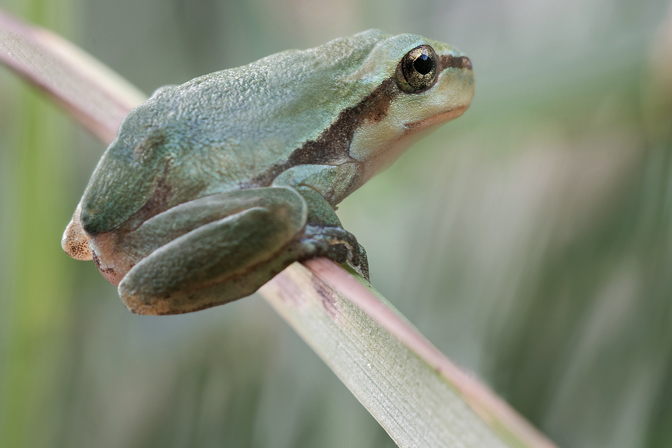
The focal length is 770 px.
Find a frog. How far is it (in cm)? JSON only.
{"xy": [257, 166], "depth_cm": 6.6}
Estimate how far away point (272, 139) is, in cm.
6.7
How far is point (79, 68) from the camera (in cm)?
7.7
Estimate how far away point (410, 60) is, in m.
0.075
